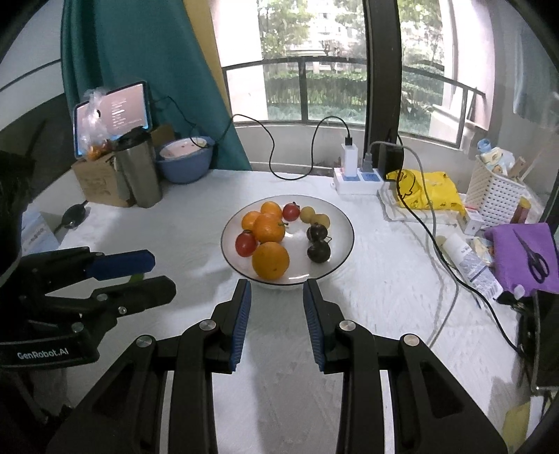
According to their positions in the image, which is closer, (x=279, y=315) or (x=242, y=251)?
(x=279, y=315)

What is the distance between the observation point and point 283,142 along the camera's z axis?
72.54 inches

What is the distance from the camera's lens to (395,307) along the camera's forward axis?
20.6 cm

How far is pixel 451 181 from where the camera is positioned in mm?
287

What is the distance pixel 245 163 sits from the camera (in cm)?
50.1

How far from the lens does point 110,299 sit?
86mm

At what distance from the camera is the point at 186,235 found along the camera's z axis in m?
0.34

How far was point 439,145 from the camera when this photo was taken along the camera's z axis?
1.38m

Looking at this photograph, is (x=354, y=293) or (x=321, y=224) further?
(x=321, y=224)

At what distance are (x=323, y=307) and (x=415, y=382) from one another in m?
0.06

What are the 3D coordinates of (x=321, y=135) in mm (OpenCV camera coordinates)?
(381, -793, 1689)

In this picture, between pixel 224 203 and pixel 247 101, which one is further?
pixel 247 101

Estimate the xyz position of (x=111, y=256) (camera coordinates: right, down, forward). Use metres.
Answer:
(-0.127, 0.022, 0.130)

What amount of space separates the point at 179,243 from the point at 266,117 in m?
1.86

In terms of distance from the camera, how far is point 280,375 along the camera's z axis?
0.17m

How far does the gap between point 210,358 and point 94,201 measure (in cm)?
66.1

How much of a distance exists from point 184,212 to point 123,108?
0.39m
